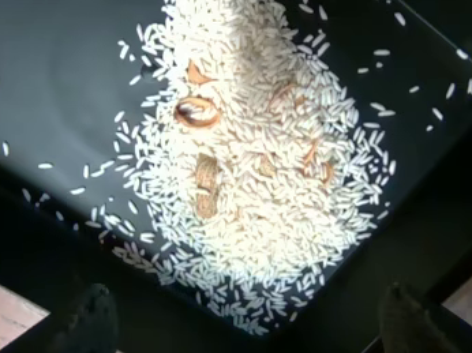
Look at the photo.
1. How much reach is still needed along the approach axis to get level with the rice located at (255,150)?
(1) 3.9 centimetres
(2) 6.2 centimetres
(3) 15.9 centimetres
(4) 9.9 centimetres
(4)
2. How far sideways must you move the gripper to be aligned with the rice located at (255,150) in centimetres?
Right 0.5 centimetres
